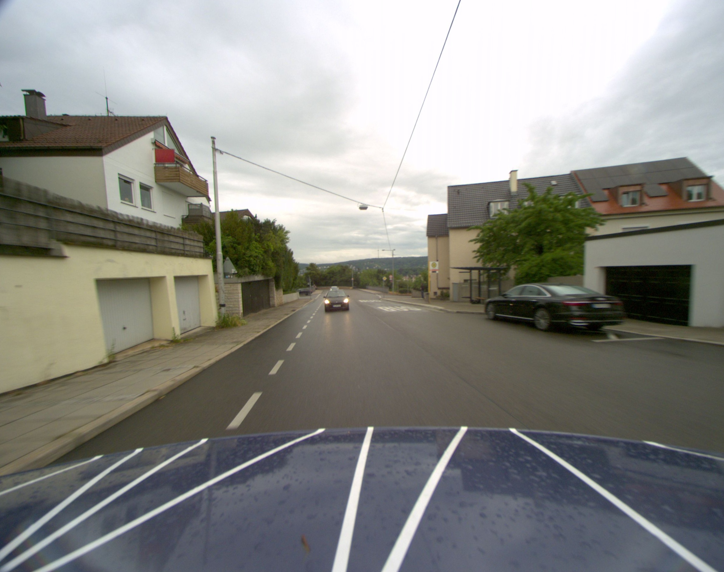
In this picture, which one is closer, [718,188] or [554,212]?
[554,212]

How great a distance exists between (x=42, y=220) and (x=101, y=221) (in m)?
1.40

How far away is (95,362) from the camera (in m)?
6.17

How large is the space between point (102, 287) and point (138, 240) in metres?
1.73

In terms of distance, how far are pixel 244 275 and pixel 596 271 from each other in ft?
55.3

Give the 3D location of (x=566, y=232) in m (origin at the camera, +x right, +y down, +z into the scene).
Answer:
(11.05, -2.86, 14.52)

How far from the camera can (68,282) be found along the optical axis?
579 centimetres

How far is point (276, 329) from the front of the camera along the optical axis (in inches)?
477

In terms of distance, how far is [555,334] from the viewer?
8009 mm

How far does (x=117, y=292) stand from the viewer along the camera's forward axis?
7.56 m

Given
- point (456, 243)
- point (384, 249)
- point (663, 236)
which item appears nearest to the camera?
point (663, 236)

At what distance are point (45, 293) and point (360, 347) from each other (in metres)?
6.42

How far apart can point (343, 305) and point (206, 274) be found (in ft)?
28.8

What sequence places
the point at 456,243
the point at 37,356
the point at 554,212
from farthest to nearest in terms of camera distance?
the point at 456,243 > the point at 554,212 > the point at 37,356

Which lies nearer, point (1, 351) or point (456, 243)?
point (1, 351)

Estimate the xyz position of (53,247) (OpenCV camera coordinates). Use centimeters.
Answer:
(-618, -77, 579)

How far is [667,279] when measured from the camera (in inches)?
353

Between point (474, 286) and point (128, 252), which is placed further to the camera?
point (474, 286)

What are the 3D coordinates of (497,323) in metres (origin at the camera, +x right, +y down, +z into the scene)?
(5.54, 1.53, 11.09)

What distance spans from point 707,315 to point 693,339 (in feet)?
6.74

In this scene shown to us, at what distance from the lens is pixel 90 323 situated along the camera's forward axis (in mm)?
6178

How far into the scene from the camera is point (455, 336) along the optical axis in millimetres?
8403

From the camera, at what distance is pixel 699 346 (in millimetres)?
6067
